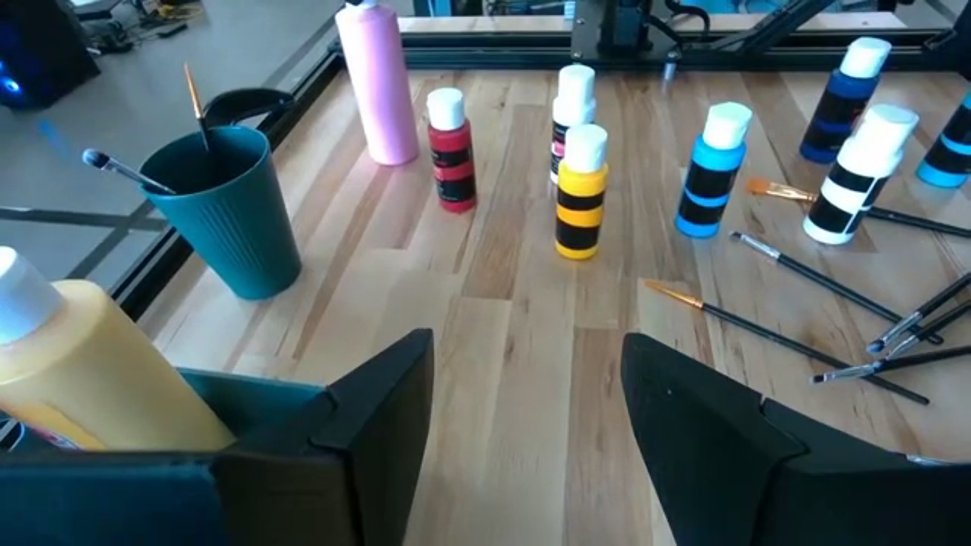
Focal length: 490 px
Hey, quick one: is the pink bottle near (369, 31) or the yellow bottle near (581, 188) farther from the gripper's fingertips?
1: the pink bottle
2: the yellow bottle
1: the pink bottle
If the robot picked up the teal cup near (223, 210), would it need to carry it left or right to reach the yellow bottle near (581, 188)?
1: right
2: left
1: right
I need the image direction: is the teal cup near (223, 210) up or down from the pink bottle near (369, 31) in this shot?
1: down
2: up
1: down
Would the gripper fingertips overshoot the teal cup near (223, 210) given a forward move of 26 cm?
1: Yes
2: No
1: Yes
